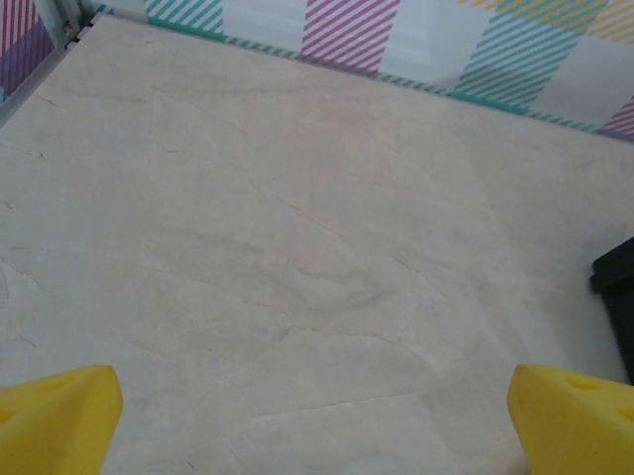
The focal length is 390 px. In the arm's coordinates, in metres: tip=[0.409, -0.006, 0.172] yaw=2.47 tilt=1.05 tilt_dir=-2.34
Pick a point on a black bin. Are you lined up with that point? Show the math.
Black bin: pixel (612, 279)
Spot straight below the gripper: (269, 450)
Gap right in the picture ≈ 0.248 m
Gap up in the picture ≈ 0.110 m
Picture right, in the arm's axes = (cos(yaw), sin(yaw)) = (cos(2.47), sin(2.47)) = (-0.783, 0.622)
Picture up, in the arm's axes = (-sin(yaw), cos(yaw)) = (-0.622, -0.783)
Move = gap right × picture right + gap up × picture up = 0.248 × (-0.783, 0.622) + 0.110 × (-0.622, -0.783) = (-0.263, 0.068) m
New position = tip + move = (0.409, -0.006) + (-0.263, 0.068) = (0.146, 0.062) m
Length of the move = √((-0.263)² + 0.068²) = 0.272 m
Lined up (within 0.02 m)? 0.272 ≥ 0.02, so no
